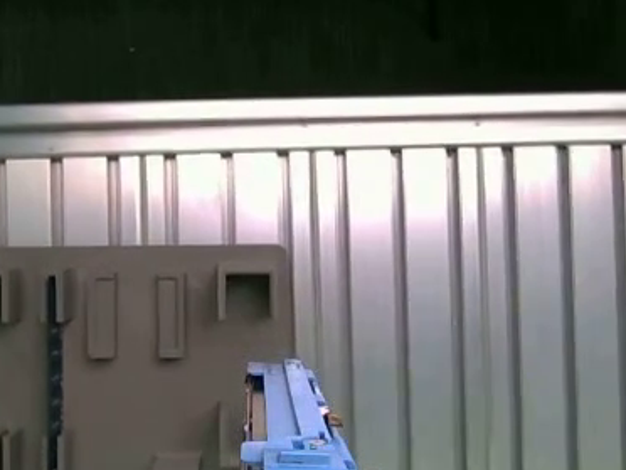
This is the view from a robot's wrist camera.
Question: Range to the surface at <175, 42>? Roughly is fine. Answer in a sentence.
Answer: The surface at <175, 42> sits 1.2 m from the camera.

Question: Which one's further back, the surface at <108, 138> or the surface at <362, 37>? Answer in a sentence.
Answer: Between the surface at <108, 138> and the surface at <362, 37>, the more distant from the lens is the surface at <362, 37>.

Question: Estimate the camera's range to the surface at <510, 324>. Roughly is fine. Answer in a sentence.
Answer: The depth of the surface at <510, 324> is 0.5 m.

